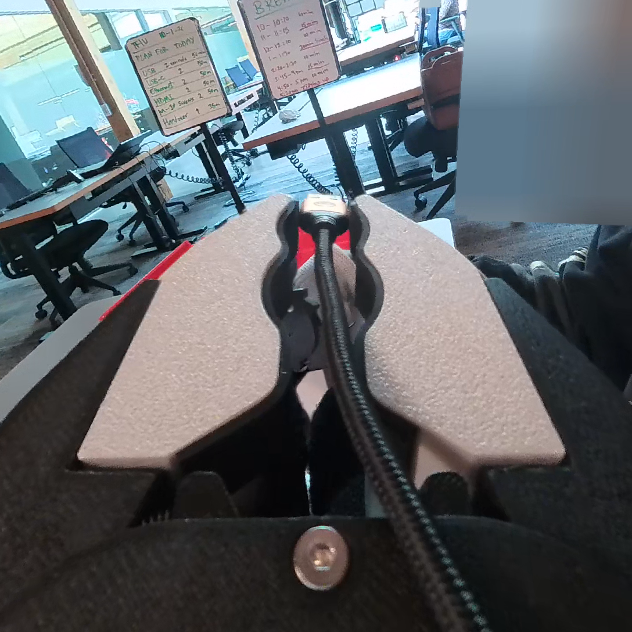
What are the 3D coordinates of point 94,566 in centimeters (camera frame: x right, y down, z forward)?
(-2.3, 2.5, 5.5)

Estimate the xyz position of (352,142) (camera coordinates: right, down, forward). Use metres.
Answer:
(0.308, -1.456, 3.627)

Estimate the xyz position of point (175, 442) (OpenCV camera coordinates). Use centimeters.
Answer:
(-1.9, 1.6, 6.9)

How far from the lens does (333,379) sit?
0.09m

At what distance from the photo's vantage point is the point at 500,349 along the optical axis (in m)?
0.08

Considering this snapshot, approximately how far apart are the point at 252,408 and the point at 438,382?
0.03m

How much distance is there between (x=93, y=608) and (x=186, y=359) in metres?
0.04

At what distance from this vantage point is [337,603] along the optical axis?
0.170 ft

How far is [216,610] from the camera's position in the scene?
0.169 feet

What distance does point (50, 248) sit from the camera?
2808 mm

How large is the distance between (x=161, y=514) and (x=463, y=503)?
0.04 metres

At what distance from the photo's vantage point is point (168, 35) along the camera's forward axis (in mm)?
1392

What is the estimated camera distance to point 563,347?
0.263 feet

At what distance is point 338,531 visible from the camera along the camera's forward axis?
0.06m

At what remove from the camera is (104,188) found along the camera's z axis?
267.0cm
